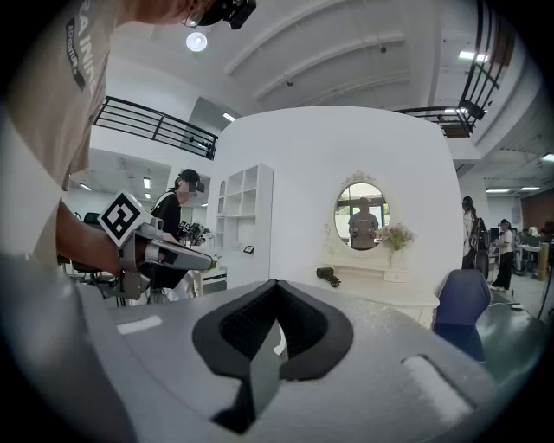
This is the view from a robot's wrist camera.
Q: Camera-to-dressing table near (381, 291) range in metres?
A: 0.579 m
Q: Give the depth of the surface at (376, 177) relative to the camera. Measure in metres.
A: 0.882 m
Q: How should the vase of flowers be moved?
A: Grip the vase gently and keep it upright so the flowers aren't crushed.
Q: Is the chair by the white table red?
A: No, the chair is dark blue.
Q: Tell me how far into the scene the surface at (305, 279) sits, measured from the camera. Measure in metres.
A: 0.875 m
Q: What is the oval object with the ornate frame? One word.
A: Mirror
